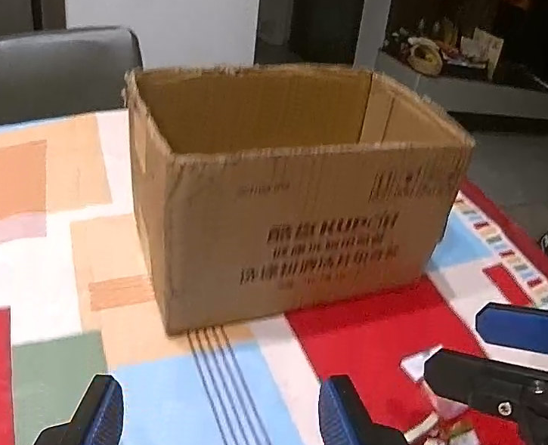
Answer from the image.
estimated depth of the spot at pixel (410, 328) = 14.7 inches
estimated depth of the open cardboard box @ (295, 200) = 11.3 inches
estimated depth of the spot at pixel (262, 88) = 15.4 inches
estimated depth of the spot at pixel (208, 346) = 13.0 inches
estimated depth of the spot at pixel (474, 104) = 97.7 inches
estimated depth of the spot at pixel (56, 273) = 14.3 inches
